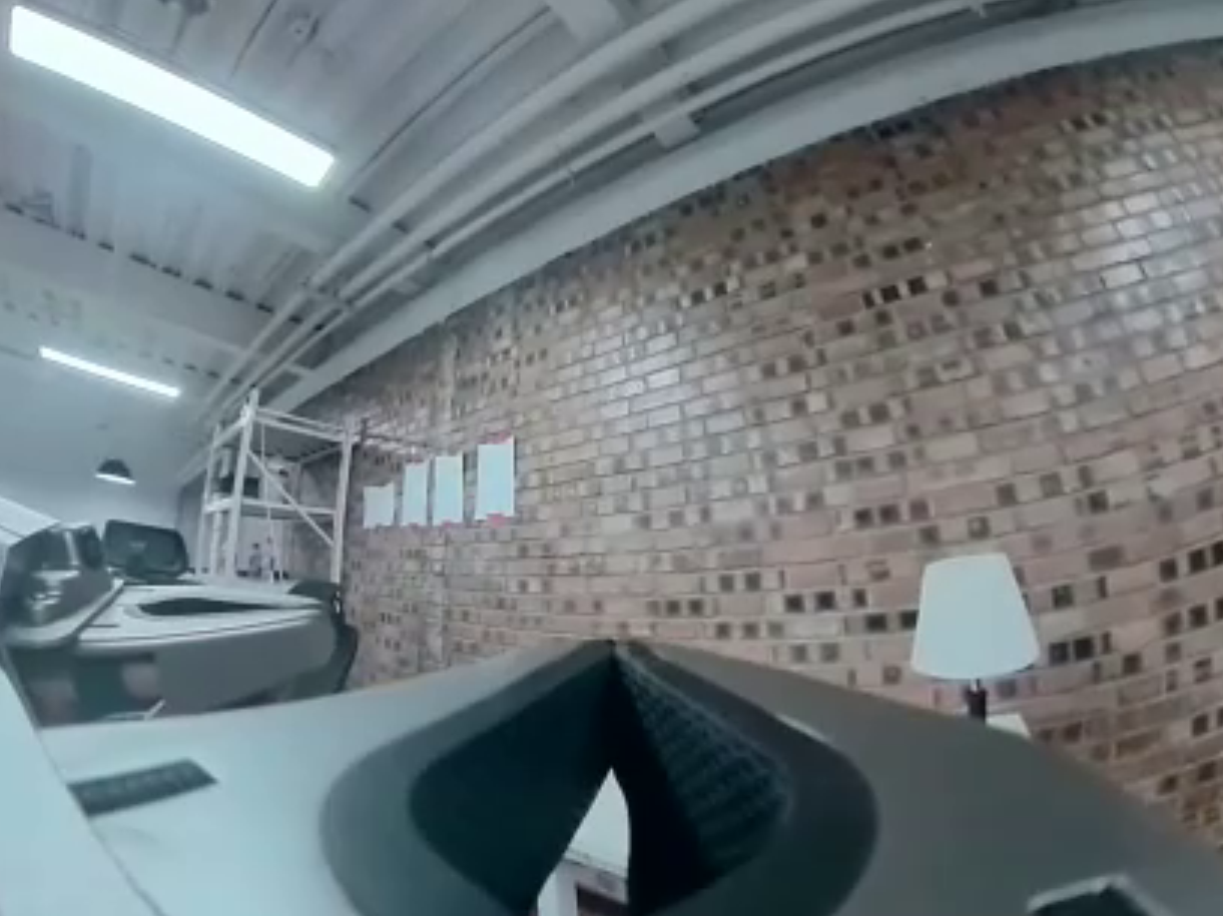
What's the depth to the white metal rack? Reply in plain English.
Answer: The depth is 1830 mm.
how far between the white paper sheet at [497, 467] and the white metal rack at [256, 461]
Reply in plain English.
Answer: Around 1308 mm.
